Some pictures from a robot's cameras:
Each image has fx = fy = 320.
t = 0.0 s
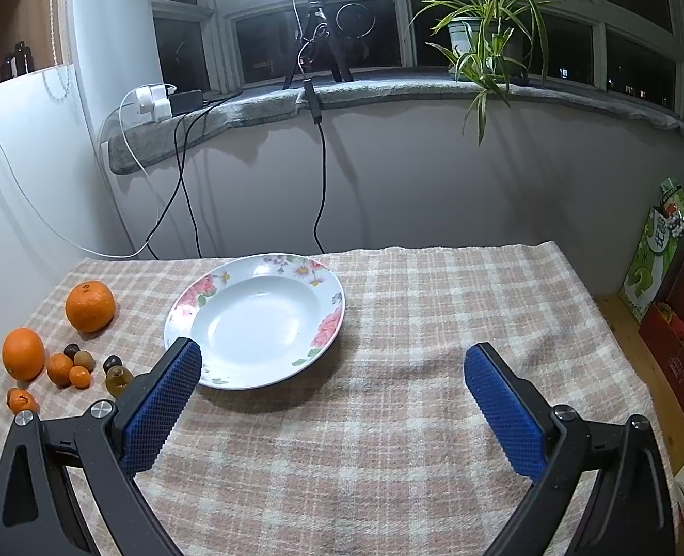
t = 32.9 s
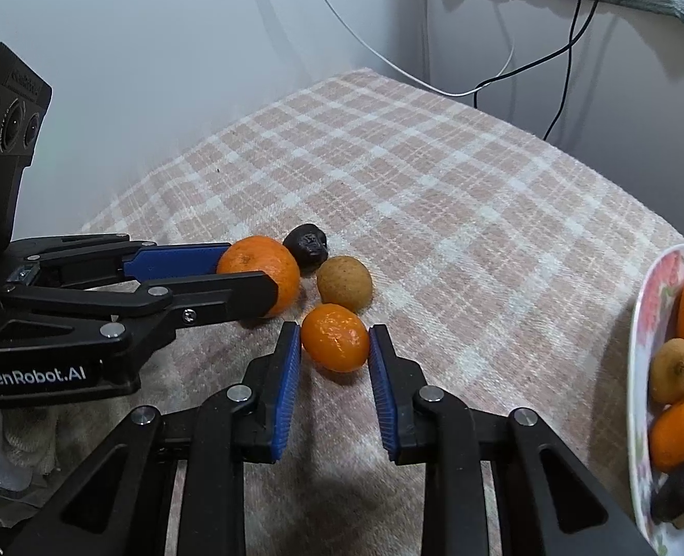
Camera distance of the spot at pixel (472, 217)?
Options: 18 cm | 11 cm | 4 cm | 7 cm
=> 18 cm
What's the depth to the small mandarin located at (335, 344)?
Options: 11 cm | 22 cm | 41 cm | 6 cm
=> 11 cm
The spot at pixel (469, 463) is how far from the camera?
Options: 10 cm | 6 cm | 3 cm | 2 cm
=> 6 cm
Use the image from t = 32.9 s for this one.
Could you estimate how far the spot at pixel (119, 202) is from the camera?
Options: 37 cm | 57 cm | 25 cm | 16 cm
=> 25 cm
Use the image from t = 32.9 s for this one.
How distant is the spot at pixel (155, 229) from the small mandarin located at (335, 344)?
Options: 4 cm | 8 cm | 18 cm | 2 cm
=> 18 cm
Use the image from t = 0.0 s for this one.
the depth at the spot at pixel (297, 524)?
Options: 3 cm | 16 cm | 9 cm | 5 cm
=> 16 cm
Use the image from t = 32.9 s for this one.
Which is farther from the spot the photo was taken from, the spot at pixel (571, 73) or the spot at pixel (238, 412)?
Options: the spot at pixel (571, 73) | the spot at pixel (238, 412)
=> the spot at pixel (571, 73)
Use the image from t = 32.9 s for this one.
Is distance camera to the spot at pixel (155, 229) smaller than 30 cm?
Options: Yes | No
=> Yes
